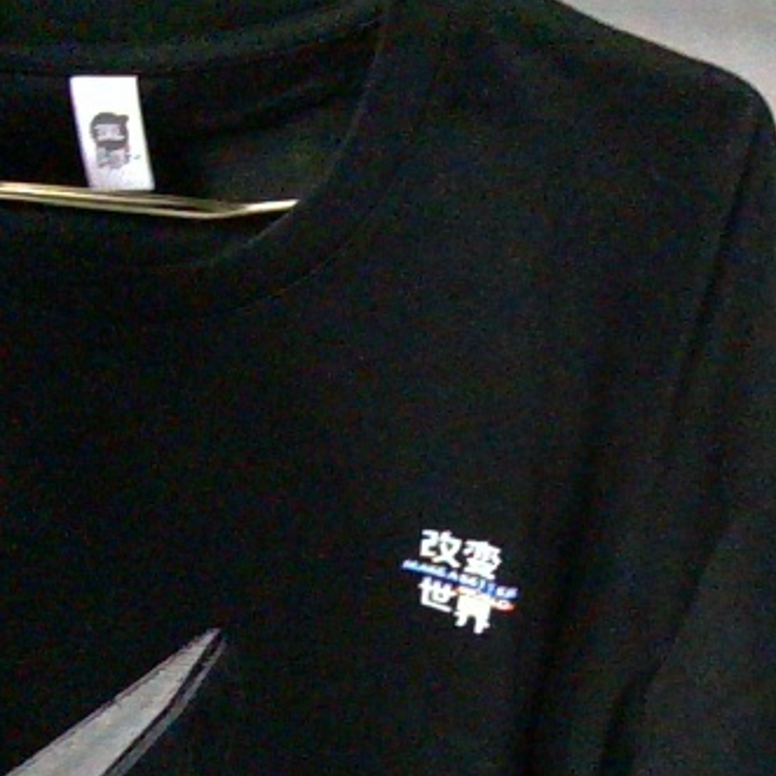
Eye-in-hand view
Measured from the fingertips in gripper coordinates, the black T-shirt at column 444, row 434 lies 3.5 centimeters left, 6.1 centimeters down and 18.1 centimeters forward.
